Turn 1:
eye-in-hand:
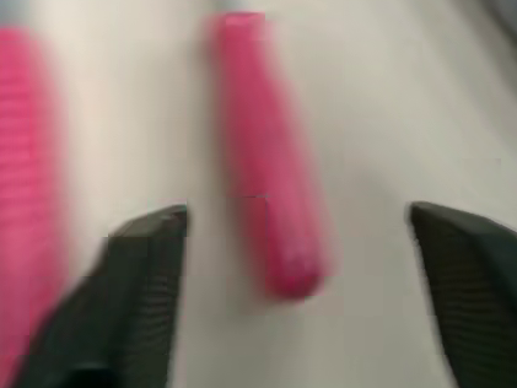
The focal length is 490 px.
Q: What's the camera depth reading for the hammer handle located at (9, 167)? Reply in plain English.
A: It's 12.3 centimetres away.
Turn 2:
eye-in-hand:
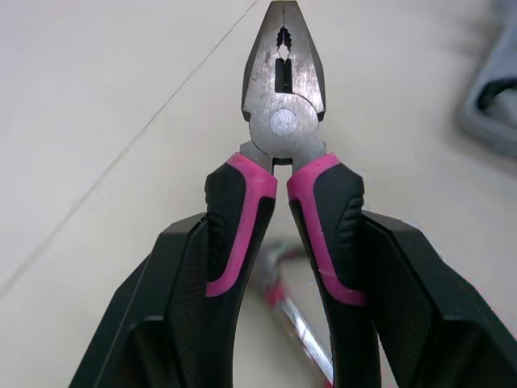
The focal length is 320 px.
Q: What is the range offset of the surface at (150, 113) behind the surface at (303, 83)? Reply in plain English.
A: The surface at (150, 113) sits 16.3 centimetres further back.
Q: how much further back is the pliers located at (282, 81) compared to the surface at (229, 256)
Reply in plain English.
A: 2.9 centimetres, approximately.
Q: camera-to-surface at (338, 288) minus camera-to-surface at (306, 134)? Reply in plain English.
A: Close to -2.7 centimetres.
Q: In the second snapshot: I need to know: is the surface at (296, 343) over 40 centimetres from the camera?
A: No.
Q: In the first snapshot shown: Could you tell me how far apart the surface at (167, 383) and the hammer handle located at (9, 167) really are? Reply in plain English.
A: ~7.6 centimetres
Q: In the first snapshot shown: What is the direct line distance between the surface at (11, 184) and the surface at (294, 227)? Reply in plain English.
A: Around 7.2 centimetres, point to point.
